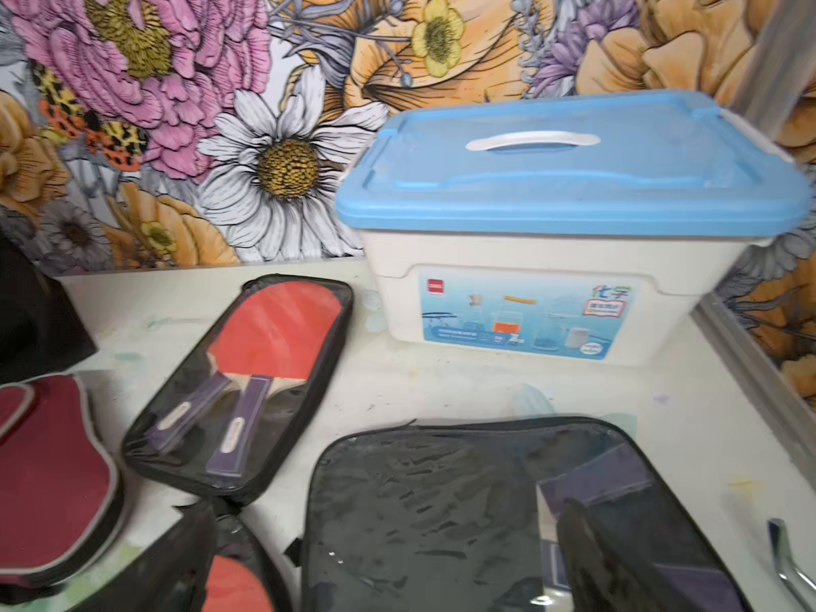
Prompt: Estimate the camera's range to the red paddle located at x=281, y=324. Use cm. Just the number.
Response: 43.3

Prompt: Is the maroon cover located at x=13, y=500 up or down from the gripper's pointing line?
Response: down

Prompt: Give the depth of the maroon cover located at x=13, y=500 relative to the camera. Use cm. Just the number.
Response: 30.4

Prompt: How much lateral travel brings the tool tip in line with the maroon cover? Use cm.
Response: 33.2 left

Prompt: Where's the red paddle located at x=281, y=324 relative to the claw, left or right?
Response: left

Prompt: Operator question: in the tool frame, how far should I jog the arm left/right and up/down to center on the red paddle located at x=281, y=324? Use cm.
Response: 13.2 left, 11.0 down

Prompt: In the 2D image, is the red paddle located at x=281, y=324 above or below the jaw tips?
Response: above

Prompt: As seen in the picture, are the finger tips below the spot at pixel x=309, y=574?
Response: no

